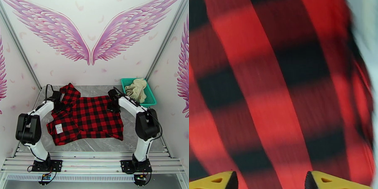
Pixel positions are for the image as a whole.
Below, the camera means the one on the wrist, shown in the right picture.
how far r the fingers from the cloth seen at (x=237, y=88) 88 mm
